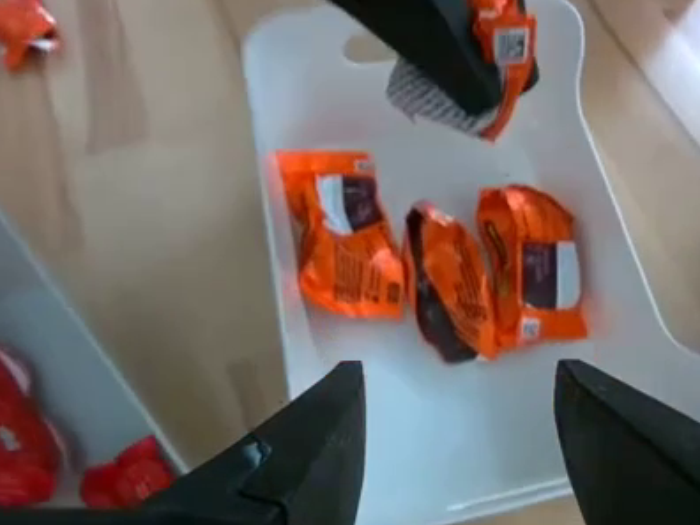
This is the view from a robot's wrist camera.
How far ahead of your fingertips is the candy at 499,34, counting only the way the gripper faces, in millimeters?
The candy at 499,34: 51 millimeters.
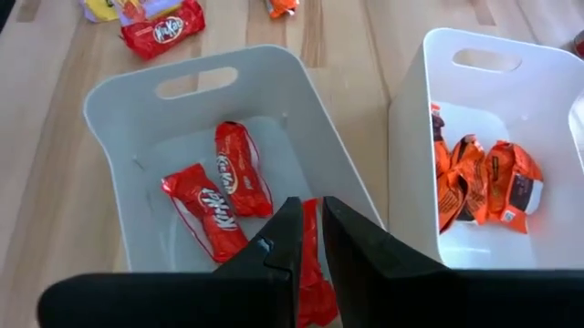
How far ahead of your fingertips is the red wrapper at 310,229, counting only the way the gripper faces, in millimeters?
The red wrapper at 310,229: 89 millimeters.
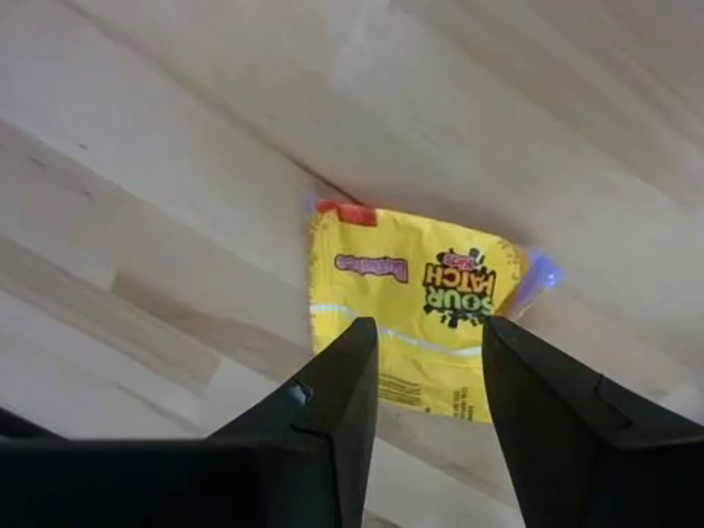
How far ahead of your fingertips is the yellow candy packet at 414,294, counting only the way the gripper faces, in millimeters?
The yellow candy packet at 414,294: 30 millimeters.
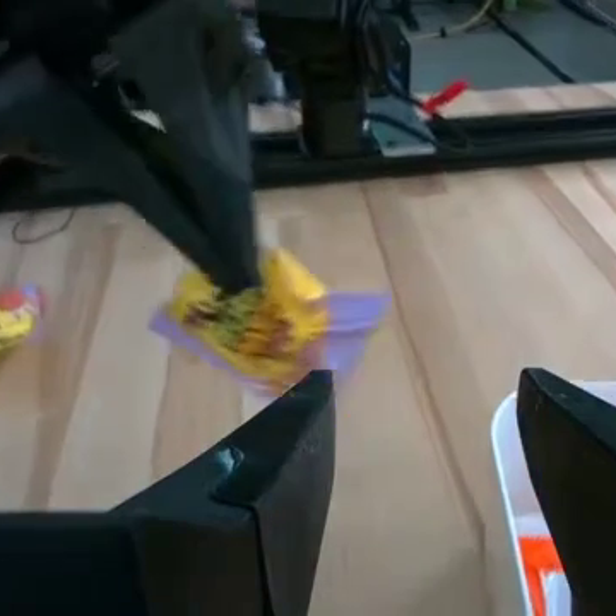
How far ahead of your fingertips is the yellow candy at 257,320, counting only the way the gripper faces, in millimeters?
The yellow candy at 257,320: 77 millimeters.
